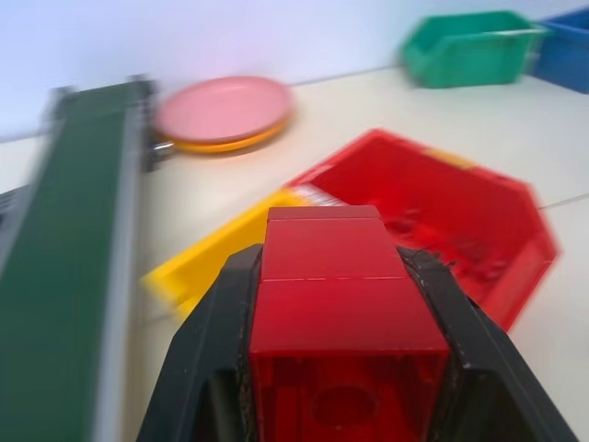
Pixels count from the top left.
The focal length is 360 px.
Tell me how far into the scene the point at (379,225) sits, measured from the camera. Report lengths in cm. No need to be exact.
Estimated at 9 centimetres.
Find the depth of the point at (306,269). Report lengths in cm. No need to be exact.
Roughly 7 centimetres from the viewpoint.
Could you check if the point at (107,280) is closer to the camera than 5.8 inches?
no
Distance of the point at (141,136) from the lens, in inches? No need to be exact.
Roughly 16 inches.
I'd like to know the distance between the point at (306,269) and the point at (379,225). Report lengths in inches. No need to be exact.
I'd say 1 inch.
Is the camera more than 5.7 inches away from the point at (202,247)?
yes
